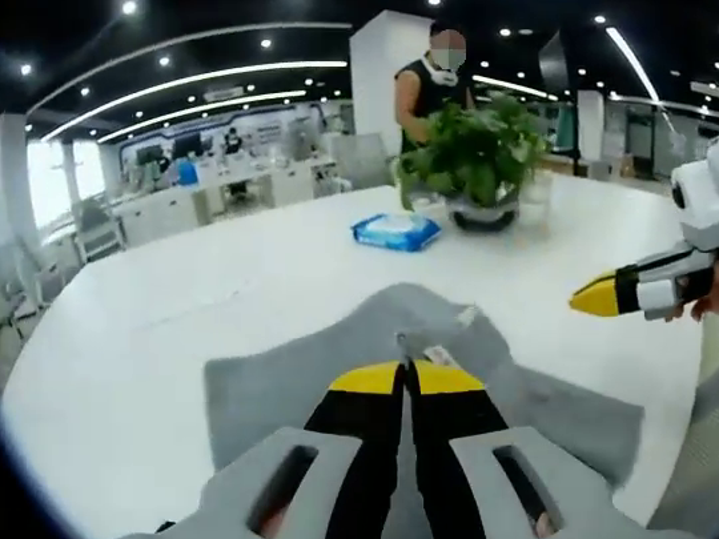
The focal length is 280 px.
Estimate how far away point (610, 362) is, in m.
0.23
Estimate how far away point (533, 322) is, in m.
0.33
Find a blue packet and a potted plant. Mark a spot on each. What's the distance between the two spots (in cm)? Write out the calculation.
Blue packet: at (408, 232), depth ≈ 56.6 cm
Potted plant: at (478, 159), depth ≈ 53.7 cm
Difference in the image plane ≈ 20.5 cm
Depth difference = 56.6 - 53.7 = 2.9 cm
Total distance = sqrt(difference in the image plane^2 + depth difference^2) = sqrt(20.5^2 + 2.9^2) = 20.7 cm
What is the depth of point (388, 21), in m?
2.77
